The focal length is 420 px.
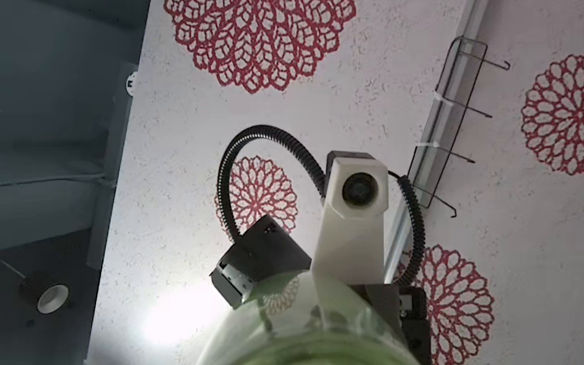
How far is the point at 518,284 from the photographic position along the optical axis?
61.9cm

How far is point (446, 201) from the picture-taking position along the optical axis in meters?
0.653

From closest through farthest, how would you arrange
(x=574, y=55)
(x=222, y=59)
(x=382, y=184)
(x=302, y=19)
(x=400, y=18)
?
(x=382, y=184) → (x=574, y=55) → (x=400, y=18) → (x=302, y=19) → (x=222, y=59)

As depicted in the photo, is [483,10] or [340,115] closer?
[483,10]

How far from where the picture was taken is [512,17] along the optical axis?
1.948 ft

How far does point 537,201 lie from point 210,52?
0.618 meters

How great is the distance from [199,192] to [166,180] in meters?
0.074

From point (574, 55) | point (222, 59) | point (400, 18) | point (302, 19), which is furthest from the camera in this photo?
point (222, 59)

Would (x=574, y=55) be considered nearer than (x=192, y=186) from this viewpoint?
Yes

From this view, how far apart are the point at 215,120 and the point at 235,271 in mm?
527

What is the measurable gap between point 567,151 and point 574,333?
0.895ft

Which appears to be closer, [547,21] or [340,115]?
[547,21]

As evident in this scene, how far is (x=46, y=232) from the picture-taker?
2746mm

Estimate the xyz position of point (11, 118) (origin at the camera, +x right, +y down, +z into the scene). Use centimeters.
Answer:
(-164.6, -35.3, 286.0)

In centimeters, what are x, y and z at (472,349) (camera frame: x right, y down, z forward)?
(30.8, 26.6, 65.6)

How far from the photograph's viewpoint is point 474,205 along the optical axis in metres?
0.636

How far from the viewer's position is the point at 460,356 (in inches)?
26.20

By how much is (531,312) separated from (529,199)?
0.571 feet

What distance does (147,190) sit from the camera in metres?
0.887

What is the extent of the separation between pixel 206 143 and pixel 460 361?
590mm

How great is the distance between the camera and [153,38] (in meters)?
0.849

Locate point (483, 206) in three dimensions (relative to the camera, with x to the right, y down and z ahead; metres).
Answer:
(0.312, 0.036, 0.631)

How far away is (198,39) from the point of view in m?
0.812
